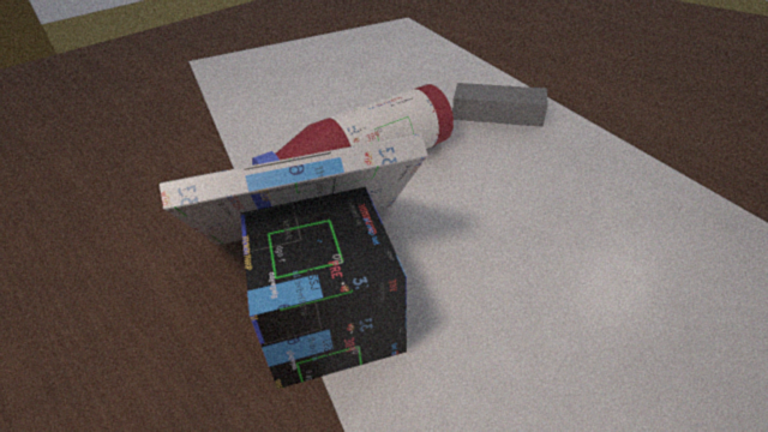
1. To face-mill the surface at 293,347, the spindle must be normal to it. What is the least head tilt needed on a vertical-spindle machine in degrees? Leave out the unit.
90
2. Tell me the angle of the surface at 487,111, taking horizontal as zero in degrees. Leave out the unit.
90
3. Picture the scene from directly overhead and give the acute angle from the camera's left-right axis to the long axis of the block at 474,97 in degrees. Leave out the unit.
13
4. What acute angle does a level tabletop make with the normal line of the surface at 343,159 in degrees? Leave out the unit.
51
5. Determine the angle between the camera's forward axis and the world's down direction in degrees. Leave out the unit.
49
